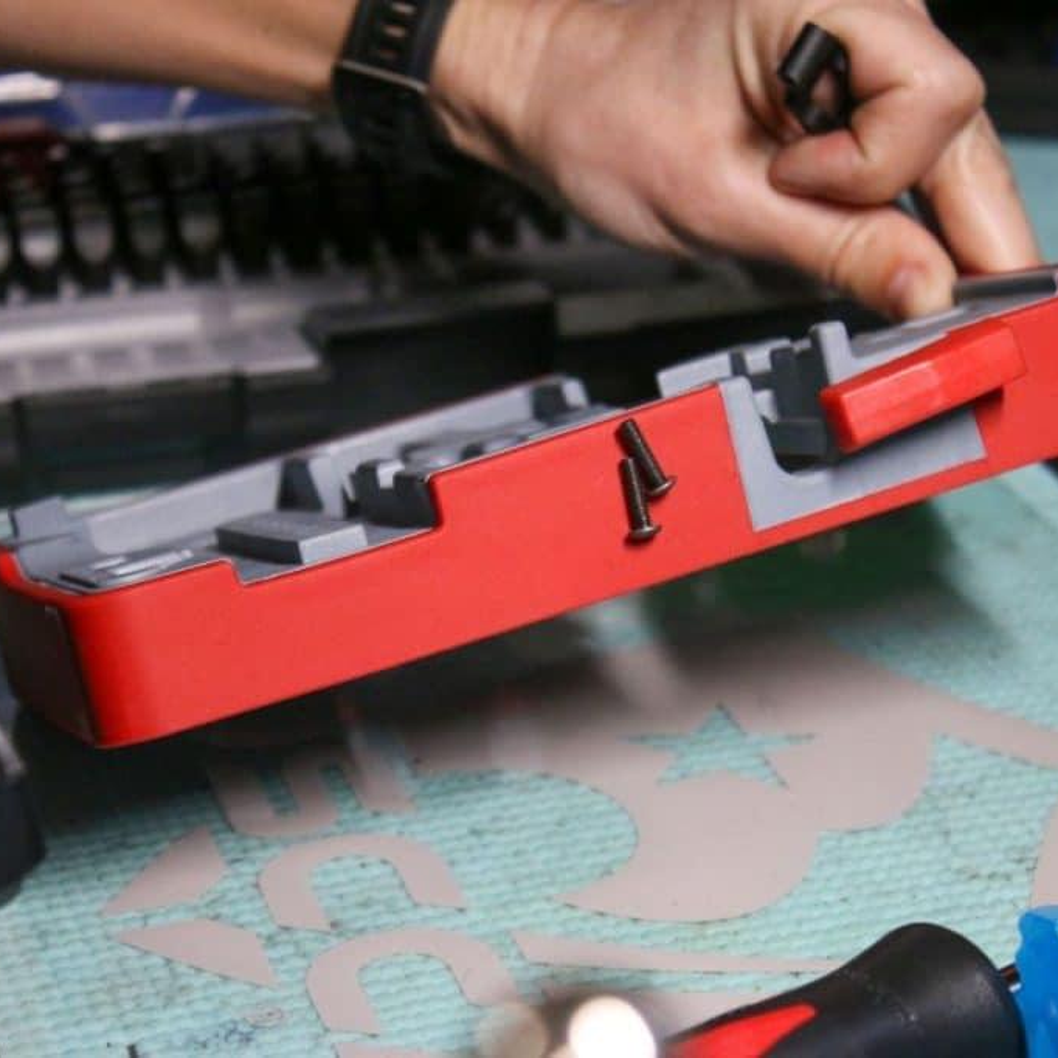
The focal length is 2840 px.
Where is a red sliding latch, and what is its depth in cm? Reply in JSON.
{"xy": [923, 383], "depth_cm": 53.9}
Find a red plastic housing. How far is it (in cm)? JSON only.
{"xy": [534, 535], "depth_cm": 53.2}
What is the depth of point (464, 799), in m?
0.587
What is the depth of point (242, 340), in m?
0.720
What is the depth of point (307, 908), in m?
0.554
